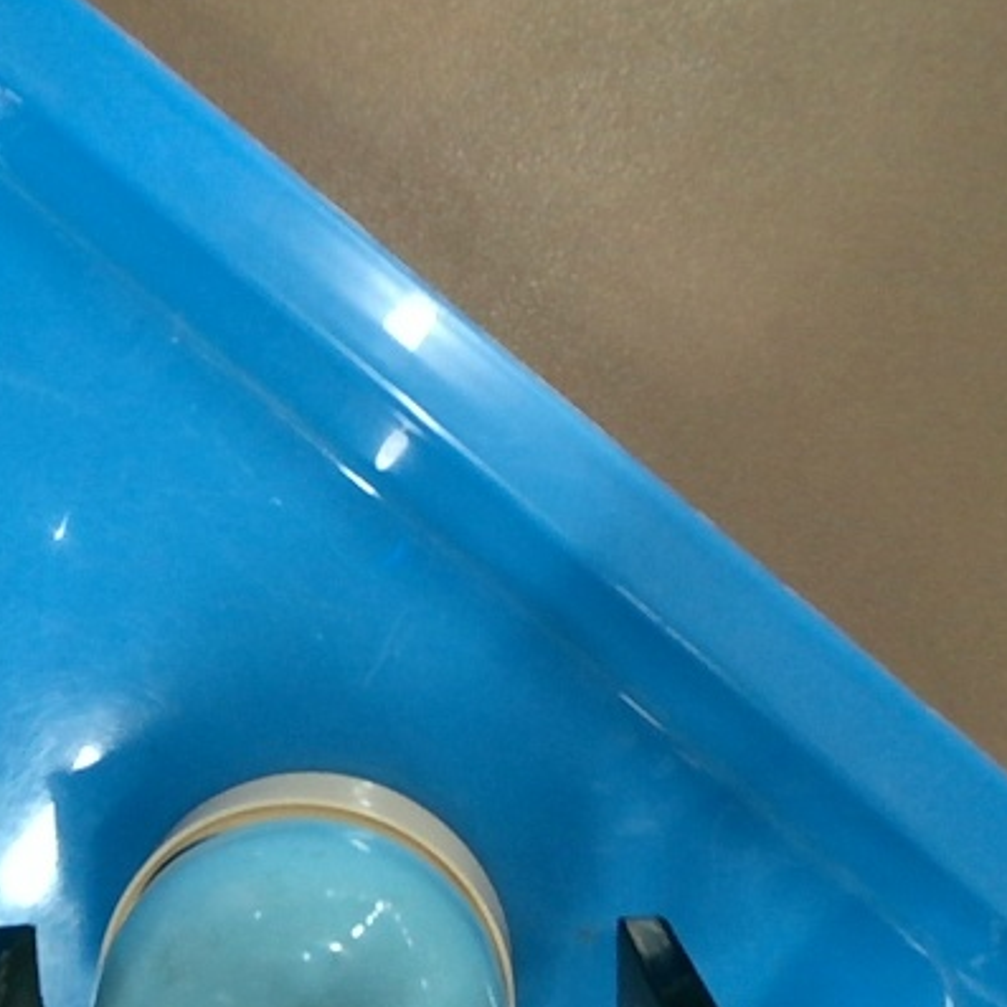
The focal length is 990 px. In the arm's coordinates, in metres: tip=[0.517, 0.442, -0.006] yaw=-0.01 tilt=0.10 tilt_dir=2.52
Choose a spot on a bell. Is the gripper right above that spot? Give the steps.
Bell: at (341, 911)
Where the gripper would land: (328, 939)
Error right in the image ≈ 0.007 m
Error up in the image ≈ 0.017 m
Image right, in the arm's axes = (cos(yaw), sin(yaw)) = (cos(-0.01), sin(-0.01)) = (1.000, -0.010)
Image up, in the arm's axes = (-sin(yaw), cos(yaw)) = (0.010, 1.000)
Move = error right · image right + error up · image up = 0.007 · (1.000, -0.010) + 0.017 · (0.010, 1.000) = (0.007, 0.017) m
Goal = tip + move = (0.517, 0.442) + (0.007, 0.017) = (0.524, 0.459) m
Distance to move = √(0.007² + 0.017²) = 0.018 m
Lined up (within 0.02 m)? 0.018 < 0.02, so yes
